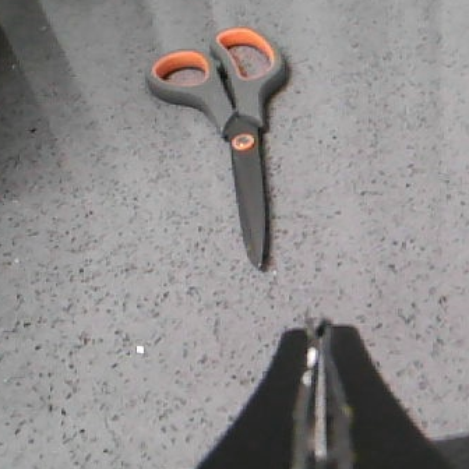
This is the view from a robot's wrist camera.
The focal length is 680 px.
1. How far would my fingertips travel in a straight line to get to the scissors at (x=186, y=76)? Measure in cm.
31.9
